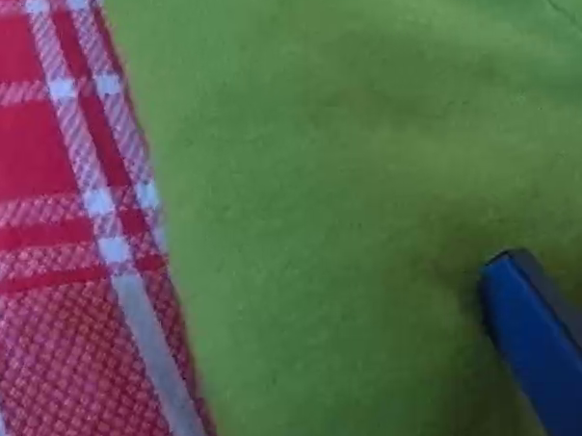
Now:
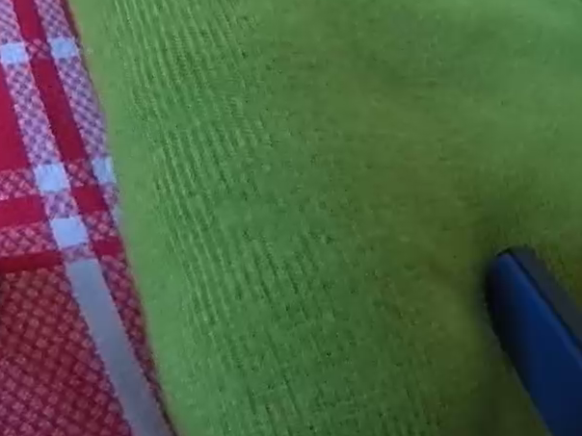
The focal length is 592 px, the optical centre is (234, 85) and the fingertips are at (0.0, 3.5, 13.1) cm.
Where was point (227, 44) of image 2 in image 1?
[256, 83]
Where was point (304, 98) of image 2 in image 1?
[323, 129]
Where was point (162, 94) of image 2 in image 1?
[198, 127]
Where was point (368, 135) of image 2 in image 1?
[380, 161]
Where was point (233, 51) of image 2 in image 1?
[261, 89]
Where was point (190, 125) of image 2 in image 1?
[223, 155]
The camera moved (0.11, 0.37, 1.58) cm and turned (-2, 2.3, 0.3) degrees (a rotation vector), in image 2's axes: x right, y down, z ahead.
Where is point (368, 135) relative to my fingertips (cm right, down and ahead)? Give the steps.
Match in image 1: (380, 161)
Lens distortion: too large to triangulate
Depth ≈ 12.3 cm
Right of the camera = (x − centre x) × depth / focal length = (368 − 234) × 12.3 / 592 = 2.8 cm
Down from the camera = (y − centre y) × depth / focal length = (135 − 85) × 12.3 / 592 = 1.0 cm
From the fingertips = (right, down, depth) − fingertips = (2.8, 1.0, 12.3) − (0.0, 3.5, 13.1) = (2.8, -2.5, -0.8) cm
Between the fingers? no
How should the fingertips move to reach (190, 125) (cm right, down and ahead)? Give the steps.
Match in image 1: (223, 155)
Lens distortion: small
With the camera's turn undone = (223, 155) rotated by (2, -2.3, -0.3) degrees = (200, 134)
Disparity in x = 200 − 190 = 10 px
Pixels from centre = 200 − 234 = -34 px
Depth = (focal length × move right − pixels from centre × move ahead) / disparity = (592 × 0.11 − (-34) × 1.58) / 10 = (65.12 − (-53.72)) / 10 = 118.84 / 10 = 11.9 cm
Right of the camera = (x − centre x) × depth / focal length = (190 − 234) × 11.9 / 592 = -0.9 cm
Down from the camera = (y − centre y) × depth / focal length = (125 − 85) × 11.9 / 592 = 0.8 cm
From the fingertips = (right, down, depth) − fingertips = (-0.9, 0.8, 11.9) − (0.0, 3.5, 13.1) = (-0.9, -2.7, -1.2) cm
Between the fingers? no
